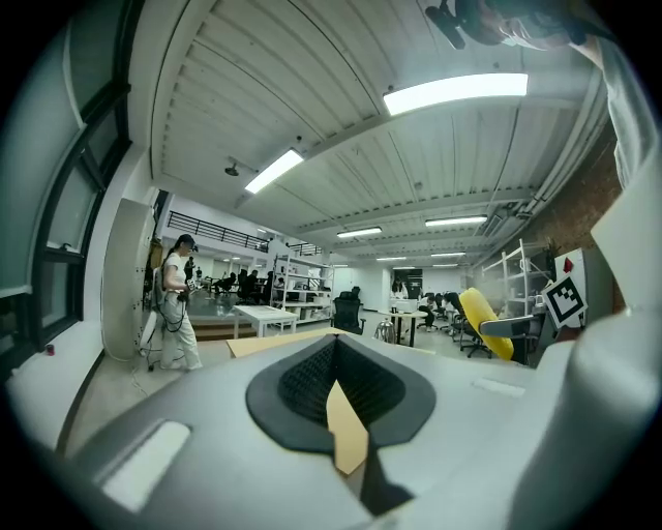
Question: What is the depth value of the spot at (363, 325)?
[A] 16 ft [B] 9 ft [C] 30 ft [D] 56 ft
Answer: [B]

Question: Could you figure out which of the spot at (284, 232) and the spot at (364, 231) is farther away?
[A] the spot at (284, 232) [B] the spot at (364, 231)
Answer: [A]

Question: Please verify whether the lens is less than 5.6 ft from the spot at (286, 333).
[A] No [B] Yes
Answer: [A]

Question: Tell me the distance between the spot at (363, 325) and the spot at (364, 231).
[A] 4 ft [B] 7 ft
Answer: [B]

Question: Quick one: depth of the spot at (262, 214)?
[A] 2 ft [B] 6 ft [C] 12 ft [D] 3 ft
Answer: [C]

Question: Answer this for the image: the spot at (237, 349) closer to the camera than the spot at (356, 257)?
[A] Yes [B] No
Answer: [A]

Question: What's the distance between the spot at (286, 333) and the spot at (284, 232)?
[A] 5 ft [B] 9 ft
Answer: [B]

